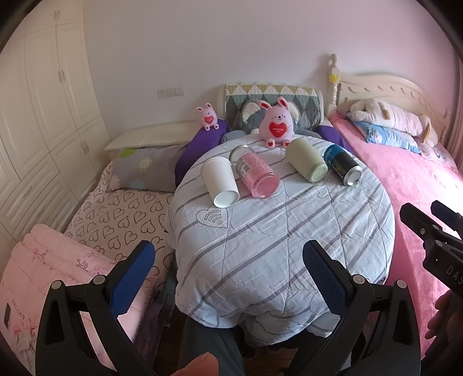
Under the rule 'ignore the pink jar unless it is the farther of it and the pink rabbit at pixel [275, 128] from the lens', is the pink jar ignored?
yes
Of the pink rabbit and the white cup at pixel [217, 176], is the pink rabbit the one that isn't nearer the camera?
yes
